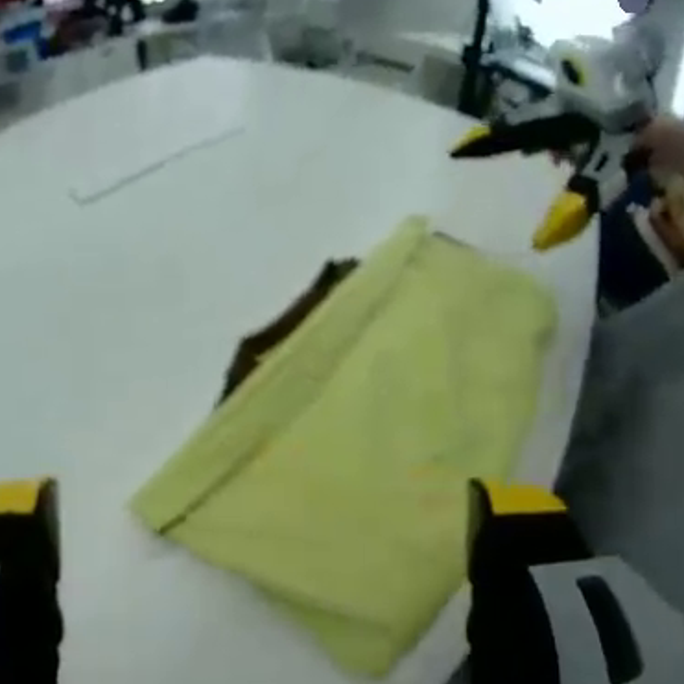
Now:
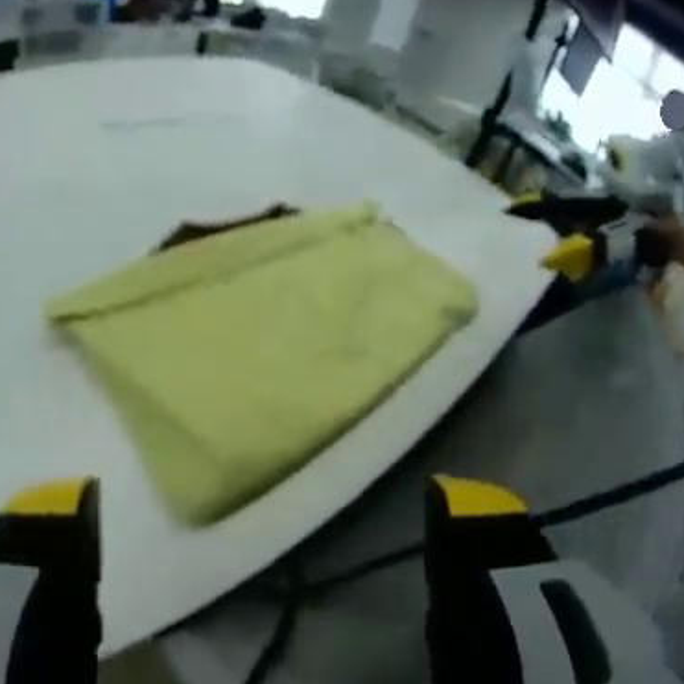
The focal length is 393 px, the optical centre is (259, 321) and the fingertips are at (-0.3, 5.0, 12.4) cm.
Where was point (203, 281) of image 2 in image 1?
[288, 417]
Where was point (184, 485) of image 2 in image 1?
[363, 658]
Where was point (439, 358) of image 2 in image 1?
[540, 401]
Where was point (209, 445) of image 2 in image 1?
[369, 617]
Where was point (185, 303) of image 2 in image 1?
[280, 449]
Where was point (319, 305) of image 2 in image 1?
[417, 390]
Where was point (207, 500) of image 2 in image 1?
[385, 664]
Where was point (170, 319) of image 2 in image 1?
[272, 478]
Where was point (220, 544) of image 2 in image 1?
out of view
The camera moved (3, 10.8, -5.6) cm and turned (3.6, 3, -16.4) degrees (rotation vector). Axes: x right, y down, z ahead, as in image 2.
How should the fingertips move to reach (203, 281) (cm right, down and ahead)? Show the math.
In image 1: (288, 417)
Lens distortion: small
Corrected for the turn = (288, 417) rotated by (-3.6, -3, 16.4) degrees = (236, 445)
Shift in y = 445 - 281 = 164 px
Pixels from centre = 445 - 321 = 124 px
Depth = (focal length × move down - pixels from centre × move ahead) / shift = (393 × 10.8 - 124 × (-5.6)) / 164 = (4244.4 - (-694.4)) / 164 = 4938.8 / 164 = 30.1 cm
Right of the camera = (x - centre x) × depth / focal length = (203 - 259) × 30.1 / 393 = -4.3 cm
Down from the camera = (y - centre y) × depth / focal length = (281 - 321) × 30.1 / 393 = -3.1 cm
Offset = (right, down, depth) - fingertips = (-4.3, -3.1, 30.1) - (-0.3, 5.0, 12.4) = (-4.0, -8.1, 17.7) cm
Between the fingers? no
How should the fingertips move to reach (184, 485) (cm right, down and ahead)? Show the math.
In image 1: (363, 658)
Lens distortion: too large to triangulate
Estimated depth ≈ 19.2 cm
Right of the camera ≈ -4.0 cm
Down from the camera ≈ 8.7 cm
Offset = (right, down, depth) - fingertips = (-4.0, 8.7, 19.2) - (-0.3, 5.0, 12.4) = (-3.7, 3.7, 6.8) cm
Between the fingers? no
